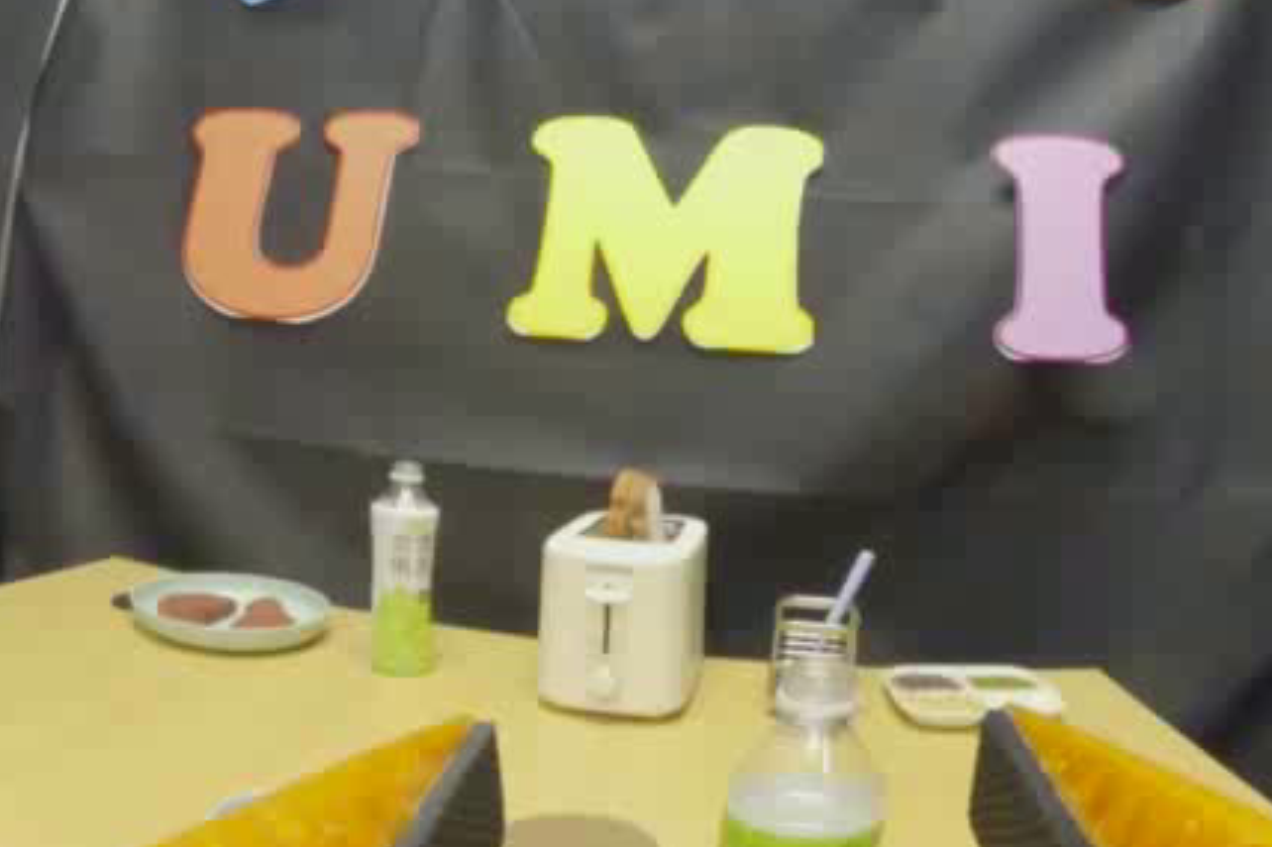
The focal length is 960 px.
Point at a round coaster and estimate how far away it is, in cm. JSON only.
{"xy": [563, 845], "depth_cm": 47.6}
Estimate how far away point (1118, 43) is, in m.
1.10
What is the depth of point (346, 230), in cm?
107.1
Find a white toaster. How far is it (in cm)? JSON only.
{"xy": [616, 578], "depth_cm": 72.7}
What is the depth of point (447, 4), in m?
1.11
